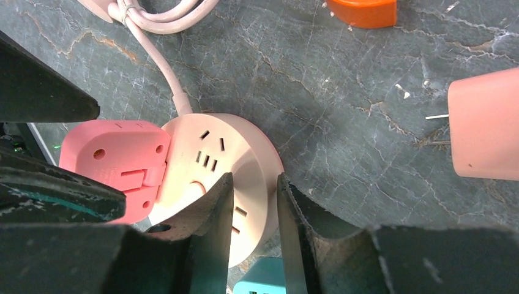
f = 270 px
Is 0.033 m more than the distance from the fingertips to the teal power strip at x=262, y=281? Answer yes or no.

No.

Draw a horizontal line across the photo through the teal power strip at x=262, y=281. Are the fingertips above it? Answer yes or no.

Yes.

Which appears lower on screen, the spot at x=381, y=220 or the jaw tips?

The spot at x=381, y=220.

